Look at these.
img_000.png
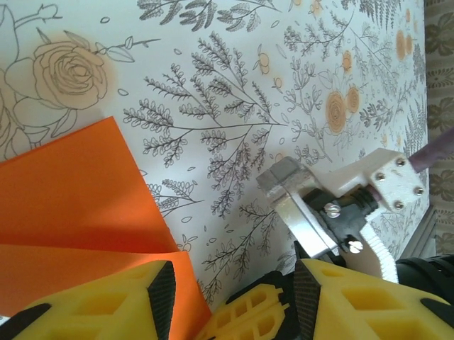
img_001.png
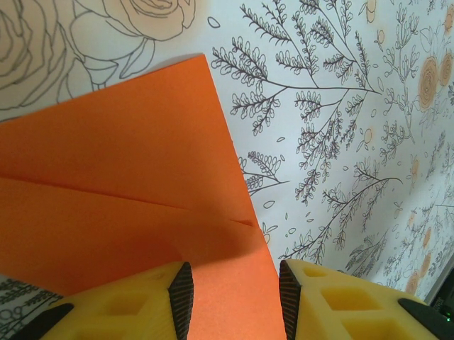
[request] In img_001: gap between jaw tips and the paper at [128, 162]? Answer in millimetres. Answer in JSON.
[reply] {"estimate_mm": 50}
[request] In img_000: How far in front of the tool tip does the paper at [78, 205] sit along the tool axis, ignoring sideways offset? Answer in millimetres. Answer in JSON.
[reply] {"estimate_mm": 24}
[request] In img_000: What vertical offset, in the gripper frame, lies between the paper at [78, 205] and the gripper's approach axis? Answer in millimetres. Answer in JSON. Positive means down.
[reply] {"down_mm": -11}
